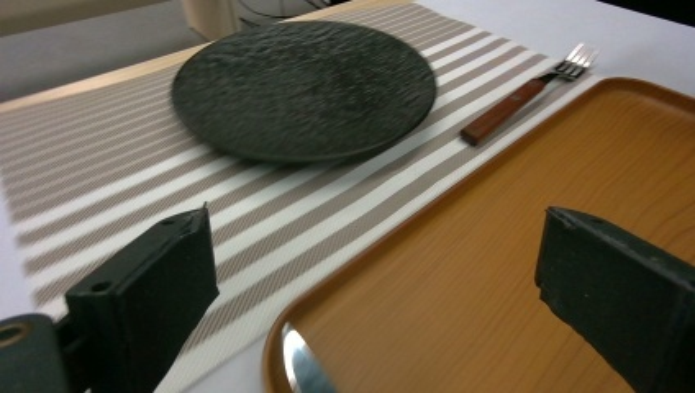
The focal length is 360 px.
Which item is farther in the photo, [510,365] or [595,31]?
[595,31]

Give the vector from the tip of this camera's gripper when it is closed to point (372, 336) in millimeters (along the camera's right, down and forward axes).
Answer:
(2, 57, 51)

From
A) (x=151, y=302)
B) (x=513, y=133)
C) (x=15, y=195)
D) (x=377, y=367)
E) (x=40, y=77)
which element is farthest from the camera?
(x=40, y=77)

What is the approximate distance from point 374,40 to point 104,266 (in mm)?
327

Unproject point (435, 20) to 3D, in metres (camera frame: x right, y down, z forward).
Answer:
(0.107, -0.216, 0.432)

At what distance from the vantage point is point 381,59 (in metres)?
0.32

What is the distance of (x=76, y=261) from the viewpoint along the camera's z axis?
0.19 metres

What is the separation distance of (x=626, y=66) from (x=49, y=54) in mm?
1938

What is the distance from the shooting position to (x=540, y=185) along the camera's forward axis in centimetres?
23.6

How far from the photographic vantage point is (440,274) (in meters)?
0.19

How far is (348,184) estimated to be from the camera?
0.778 ft

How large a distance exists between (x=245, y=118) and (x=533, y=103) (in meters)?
0.24

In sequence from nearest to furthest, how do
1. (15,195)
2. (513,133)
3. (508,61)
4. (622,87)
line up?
(15,195) < (513,133) < (622,87) < (508,61)

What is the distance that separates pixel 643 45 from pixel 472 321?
1.309 feet

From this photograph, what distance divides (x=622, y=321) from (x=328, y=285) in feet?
0.42

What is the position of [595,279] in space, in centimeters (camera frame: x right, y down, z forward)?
(4.7, 1.6, 6.7)

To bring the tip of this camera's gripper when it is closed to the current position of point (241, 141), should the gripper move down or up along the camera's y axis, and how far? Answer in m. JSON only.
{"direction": "up", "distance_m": 0.044}

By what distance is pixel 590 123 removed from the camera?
287 millimetres

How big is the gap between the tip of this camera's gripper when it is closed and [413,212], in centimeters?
9.8

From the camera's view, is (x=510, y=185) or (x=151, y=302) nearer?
(x=151, y=302)

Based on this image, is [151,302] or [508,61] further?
[508,61]

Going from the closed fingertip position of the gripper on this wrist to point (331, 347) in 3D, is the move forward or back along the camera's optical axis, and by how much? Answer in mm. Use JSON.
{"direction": "forward", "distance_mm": 47}

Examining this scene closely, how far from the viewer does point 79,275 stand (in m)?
0.19

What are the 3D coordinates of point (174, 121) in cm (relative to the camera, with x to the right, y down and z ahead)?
(-13.7, -6.0, 28.1)

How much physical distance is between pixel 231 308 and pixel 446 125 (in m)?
0.21

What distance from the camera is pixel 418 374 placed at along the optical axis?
15.4 centimetres

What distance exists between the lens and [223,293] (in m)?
0.18
